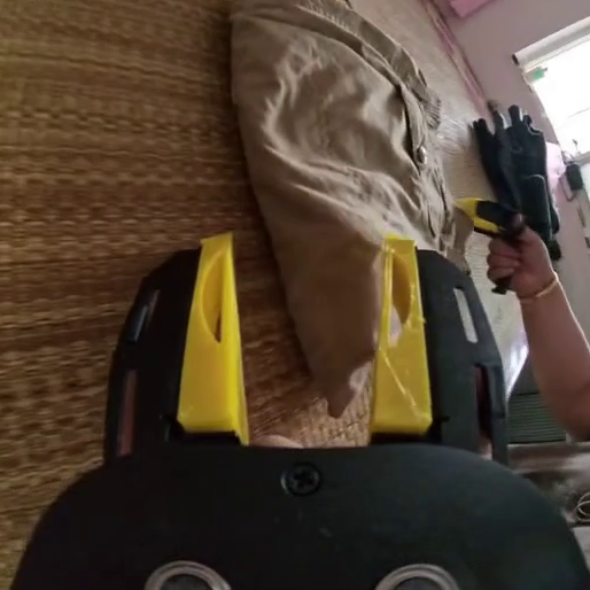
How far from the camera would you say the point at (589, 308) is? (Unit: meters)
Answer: 1.677
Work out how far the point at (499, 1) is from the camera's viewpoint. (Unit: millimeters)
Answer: 1373
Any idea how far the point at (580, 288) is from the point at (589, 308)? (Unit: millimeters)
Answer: 164
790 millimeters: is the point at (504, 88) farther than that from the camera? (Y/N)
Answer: Y
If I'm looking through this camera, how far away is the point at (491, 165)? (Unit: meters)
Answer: 0.899
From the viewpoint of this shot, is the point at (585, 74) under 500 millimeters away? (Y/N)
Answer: N
